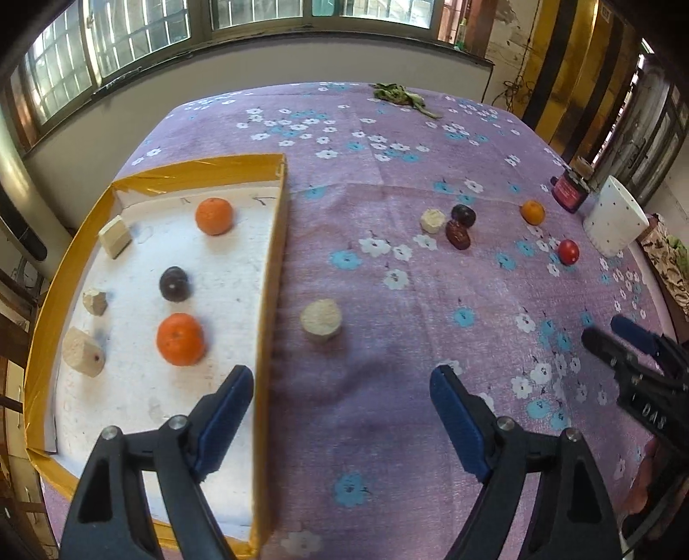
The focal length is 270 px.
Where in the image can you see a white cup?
(614,222)

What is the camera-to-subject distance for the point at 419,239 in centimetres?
22.8

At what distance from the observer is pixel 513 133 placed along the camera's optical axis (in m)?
0.42

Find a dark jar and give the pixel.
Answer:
(571, 192)

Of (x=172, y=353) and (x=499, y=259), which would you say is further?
(x=499, y=259)

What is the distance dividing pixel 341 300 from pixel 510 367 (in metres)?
0.15

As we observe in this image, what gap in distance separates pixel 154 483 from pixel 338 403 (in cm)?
14.9

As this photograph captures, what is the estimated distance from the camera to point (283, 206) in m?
0.21

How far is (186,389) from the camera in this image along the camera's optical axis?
0.503 feet

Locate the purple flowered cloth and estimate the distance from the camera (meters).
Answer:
[388,259], 0.216 meters

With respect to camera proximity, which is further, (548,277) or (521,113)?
(521,113)

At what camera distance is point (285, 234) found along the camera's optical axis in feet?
0.72

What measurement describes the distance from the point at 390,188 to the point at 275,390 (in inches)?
8.74

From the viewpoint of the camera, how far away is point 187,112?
1.243 ft

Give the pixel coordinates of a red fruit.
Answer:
(569, 251)

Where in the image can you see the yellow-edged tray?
[271,302]

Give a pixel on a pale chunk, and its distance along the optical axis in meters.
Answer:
(432, 221), 0.226 meters

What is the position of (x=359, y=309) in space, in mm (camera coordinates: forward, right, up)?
(194, 14, -9)

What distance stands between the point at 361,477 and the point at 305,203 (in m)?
0.23

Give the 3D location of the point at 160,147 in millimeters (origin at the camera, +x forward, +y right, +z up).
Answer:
(311, -298, 246)

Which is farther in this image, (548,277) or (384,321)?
(548,277)

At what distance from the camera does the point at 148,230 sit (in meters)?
0.22

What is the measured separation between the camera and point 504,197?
280 mm
